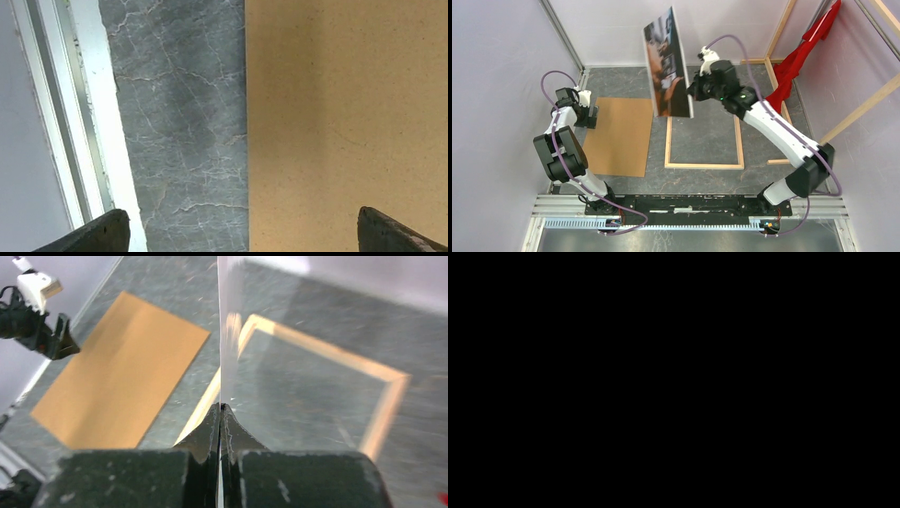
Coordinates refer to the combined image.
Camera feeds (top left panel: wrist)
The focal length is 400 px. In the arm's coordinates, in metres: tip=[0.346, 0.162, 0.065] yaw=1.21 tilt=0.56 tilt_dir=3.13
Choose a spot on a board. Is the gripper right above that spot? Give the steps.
Board: pixel (439, 109)
Spot straight below the gripper: (263, 168)
Gap right in the picture ≈ 0.076 m
Gap up in the picture ≈ 0.032 m
Picture right, in the arm's axes = (cos(yaw), sin(yaw)) = (cos(1.21), sin(1.21)) = (0.353, 0.936)
Picture up, in the arm's axes = (-sin(yaw), cos(yaw)) = (-0.936, 0.353)
Move = gap right × picture right + gap up × picture up = 0.076 × (0.353, 0.936) + 0.032 × (-0.936, 0.353) = (-0.003, 0.082) m
Target = tip + move = (0.346, 0.162) + (-0.003, 0.082) = (0.343, 0.244) m
Length of the move = √((-0.003)² + 0.082²) = 0.082 m
Lined up (within 0.02 m)? 0.082 ≥ 0.02, so no
